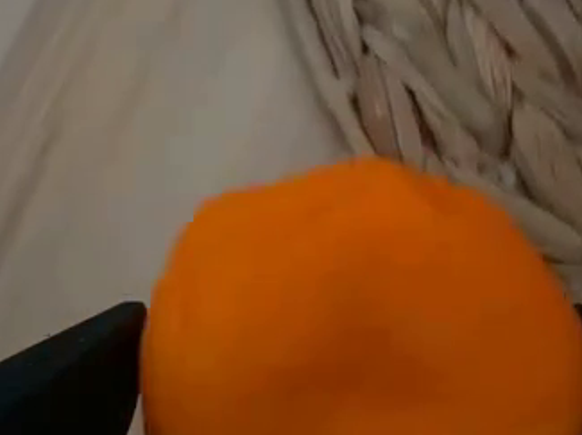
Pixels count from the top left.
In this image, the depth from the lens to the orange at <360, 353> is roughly 0.07 meters.
